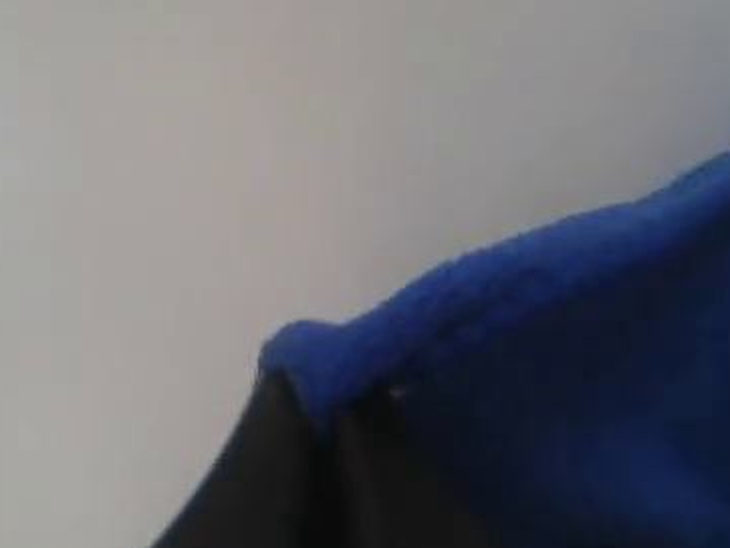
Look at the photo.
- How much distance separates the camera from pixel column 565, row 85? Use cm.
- About 29.4 centimeters
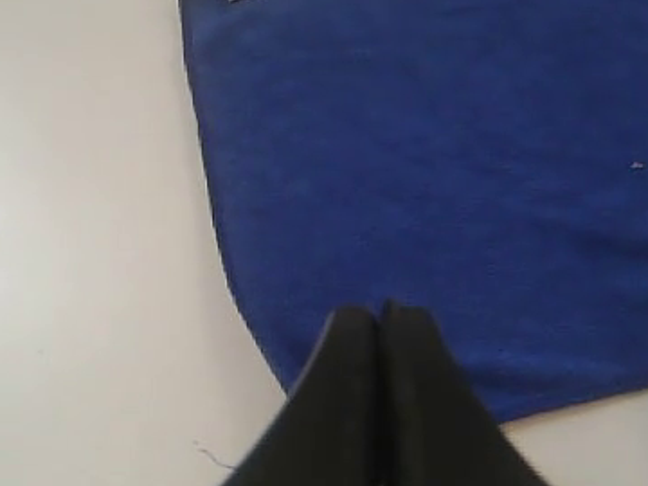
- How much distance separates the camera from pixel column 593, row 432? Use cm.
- About 36.0 centimeters
